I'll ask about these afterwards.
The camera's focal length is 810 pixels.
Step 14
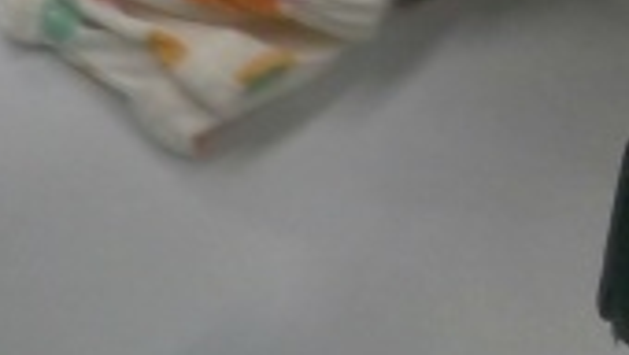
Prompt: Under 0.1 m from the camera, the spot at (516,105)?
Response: no

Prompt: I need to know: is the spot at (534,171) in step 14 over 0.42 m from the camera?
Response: no

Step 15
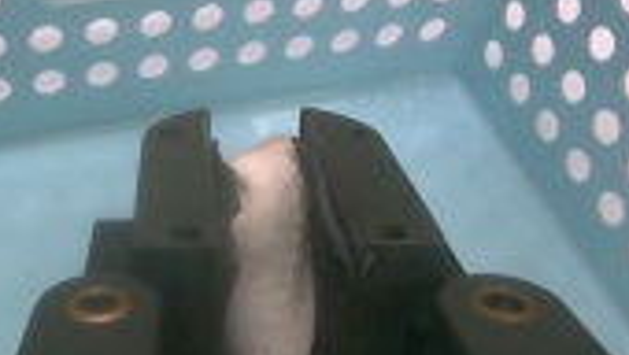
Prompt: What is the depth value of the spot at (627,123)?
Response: around 0.216 m

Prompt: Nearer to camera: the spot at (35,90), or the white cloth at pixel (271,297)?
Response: the white cloth at pixel (271,297)

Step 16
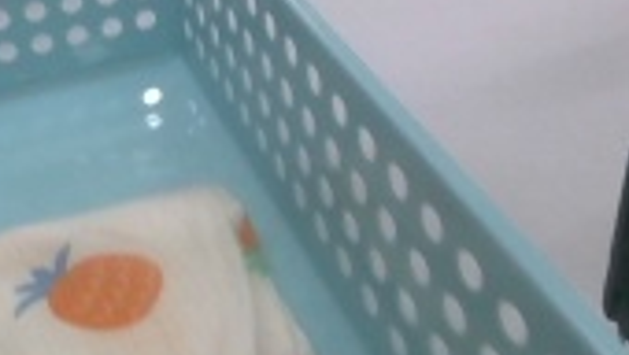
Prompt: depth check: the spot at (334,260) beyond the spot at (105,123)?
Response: no

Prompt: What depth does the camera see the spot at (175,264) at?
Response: around 0.249 m

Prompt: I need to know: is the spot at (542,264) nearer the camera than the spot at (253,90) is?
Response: yes

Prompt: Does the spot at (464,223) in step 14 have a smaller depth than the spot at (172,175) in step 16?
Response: yes

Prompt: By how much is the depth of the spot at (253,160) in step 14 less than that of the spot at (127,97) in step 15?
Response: 0.045 m

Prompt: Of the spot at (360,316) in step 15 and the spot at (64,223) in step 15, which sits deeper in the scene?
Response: the spot at (64,223) in step 15

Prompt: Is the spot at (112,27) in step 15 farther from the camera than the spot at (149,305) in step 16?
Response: no

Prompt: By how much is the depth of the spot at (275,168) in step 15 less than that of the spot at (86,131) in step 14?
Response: 0.087 m

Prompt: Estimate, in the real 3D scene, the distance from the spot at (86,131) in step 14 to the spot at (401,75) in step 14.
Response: around 0.078 m

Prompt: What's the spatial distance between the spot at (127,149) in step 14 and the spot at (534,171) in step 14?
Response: around 0.091 m

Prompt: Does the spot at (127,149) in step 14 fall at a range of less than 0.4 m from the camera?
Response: yes

